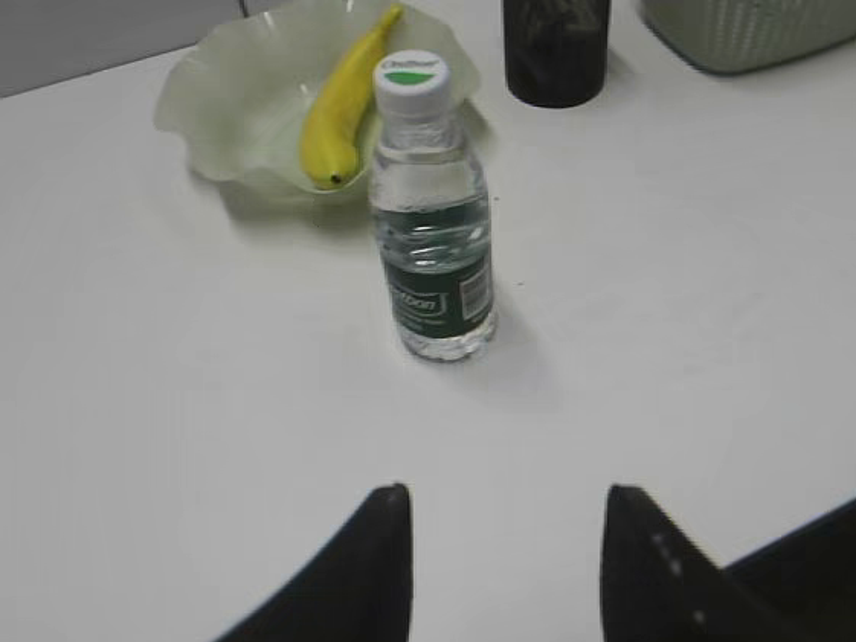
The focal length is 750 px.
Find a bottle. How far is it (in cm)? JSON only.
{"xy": [429, 194], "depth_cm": 33.1}
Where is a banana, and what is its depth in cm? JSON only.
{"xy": [327, 145], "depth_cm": 45.5}
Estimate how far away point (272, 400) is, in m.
0.41
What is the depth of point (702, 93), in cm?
56.4
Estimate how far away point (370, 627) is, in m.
0.09
